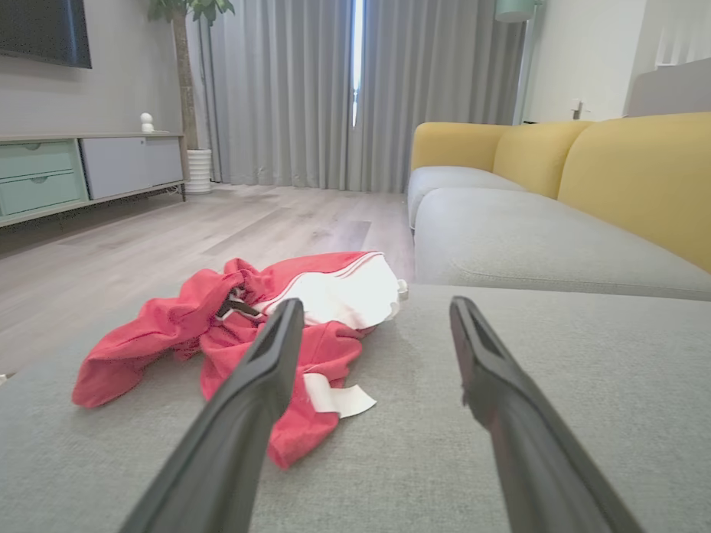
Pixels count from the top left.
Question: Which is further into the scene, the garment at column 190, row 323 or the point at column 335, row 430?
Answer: garment at column 190, row 323

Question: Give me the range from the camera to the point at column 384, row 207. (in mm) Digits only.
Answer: 3014

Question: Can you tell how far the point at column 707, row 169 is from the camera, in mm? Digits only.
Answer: 791

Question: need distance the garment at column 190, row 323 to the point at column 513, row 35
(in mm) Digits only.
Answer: 3946

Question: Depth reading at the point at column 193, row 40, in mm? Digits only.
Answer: 3494

